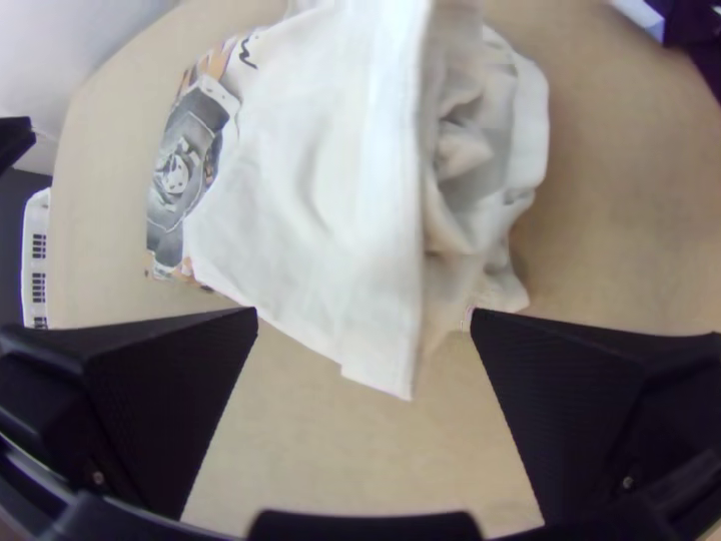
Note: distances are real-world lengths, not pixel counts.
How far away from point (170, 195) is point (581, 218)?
0.282 m

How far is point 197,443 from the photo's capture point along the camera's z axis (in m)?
0.072

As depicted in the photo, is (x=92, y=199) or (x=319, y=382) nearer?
(x=319, y=382)

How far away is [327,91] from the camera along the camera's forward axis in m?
0.142

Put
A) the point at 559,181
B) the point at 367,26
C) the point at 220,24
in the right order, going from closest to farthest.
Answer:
the point at 367,26
the point at 559,181
the point at 220,24

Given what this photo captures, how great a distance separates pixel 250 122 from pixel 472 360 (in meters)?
0.190

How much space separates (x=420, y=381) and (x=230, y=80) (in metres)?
0.225

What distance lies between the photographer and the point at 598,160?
162 millimetres

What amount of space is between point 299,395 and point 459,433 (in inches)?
4.65

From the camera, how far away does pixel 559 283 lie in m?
0.175

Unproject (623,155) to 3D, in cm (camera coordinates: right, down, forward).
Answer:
(16.0, -6.4, 15.5)

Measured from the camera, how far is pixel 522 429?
7.8 centimetres

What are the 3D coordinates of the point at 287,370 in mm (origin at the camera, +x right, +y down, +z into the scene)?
(-54, 76, 249)

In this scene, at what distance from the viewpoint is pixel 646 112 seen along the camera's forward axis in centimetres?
14.4

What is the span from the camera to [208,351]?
0.079 meters

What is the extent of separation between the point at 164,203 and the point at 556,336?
0.267 meters

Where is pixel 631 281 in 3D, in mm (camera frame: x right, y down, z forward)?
(158, 12, 156)

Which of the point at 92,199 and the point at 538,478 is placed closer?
the point at 538,478

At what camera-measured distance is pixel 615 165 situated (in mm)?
158

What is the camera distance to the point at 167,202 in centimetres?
23.3

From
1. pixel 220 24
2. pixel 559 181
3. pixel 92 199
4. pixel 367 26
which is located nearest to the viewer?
pixel 367 26

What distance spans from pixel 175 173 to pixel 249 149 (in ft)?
0.304

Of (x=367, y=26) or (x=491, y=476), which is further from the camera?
(x=491, y=476)
